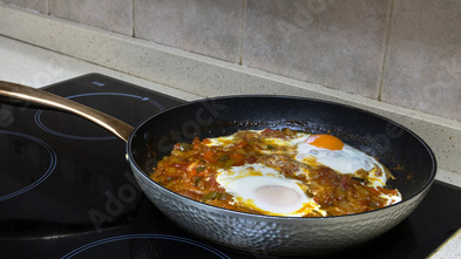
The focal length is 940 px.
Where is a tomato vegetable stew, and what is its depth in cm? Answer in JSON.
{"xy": [277, 174], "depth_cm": 82.7}
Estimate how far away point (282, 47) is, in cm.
100.0
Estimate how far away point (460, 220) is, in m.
0.823
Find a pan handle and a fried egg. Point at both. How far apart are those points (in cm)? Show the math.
Pan handle: at (36, 102), depth ≈ 88.8 cm
Fried egg: at (266, 191), depth ≈ 80.1 cm
Difference in the image plane ≈ 22.5 cm
Depth difference = 88.8 − 80.1 = 8.7 cm
Total distance = √(difference in the image plane² + depth difference²) = √(22.5² + 8.7²) = 24.1 cm
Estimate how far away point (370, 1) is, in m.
0.910
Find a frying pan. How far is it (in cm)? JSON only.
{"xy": [252, 117], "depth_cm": 93.3}
